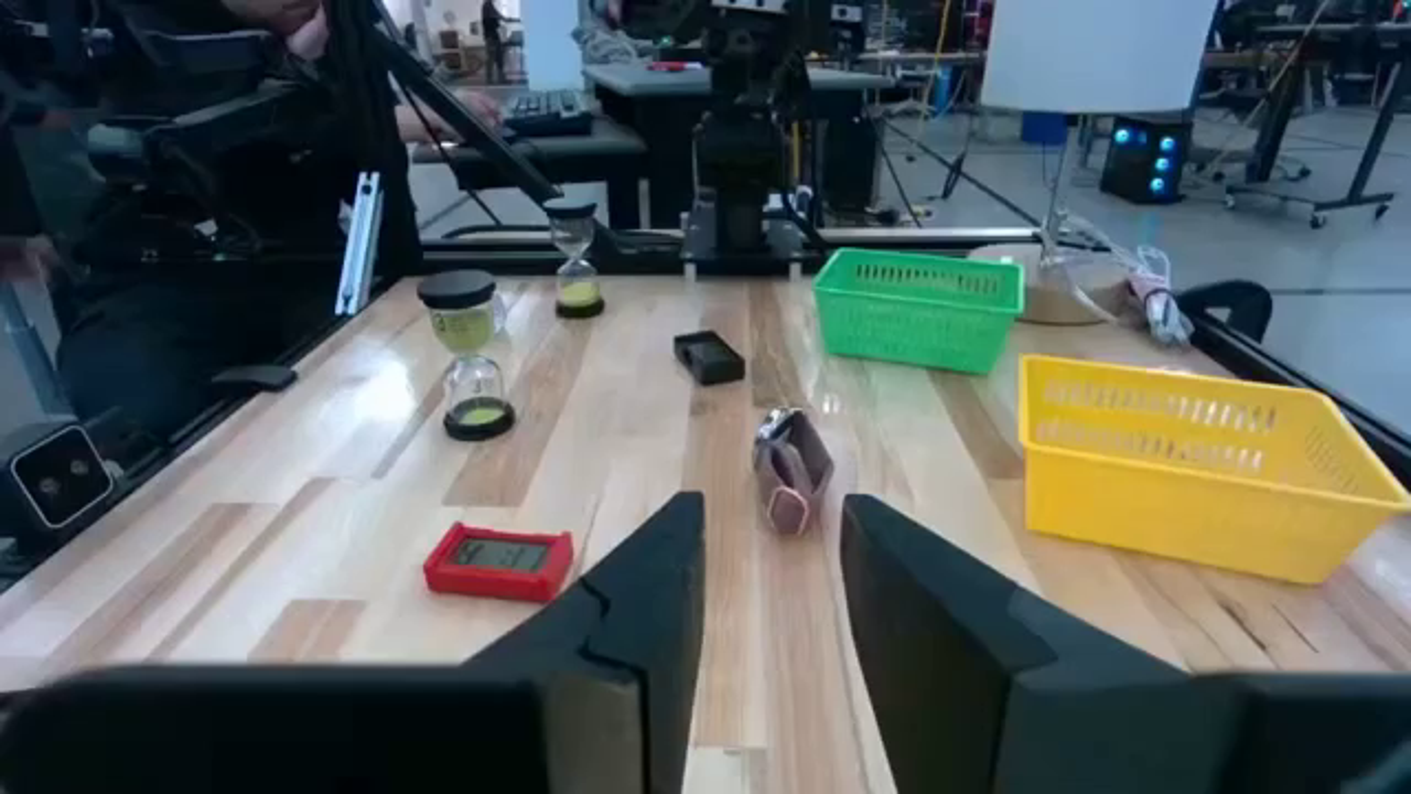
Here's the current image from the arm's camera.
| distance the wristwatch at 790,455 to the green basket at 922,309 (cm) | 20.5 |
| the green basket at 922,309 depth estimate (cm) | 52.9 |
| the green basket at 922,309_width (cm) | 14.0 |
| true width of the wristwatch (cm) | 4.5 |
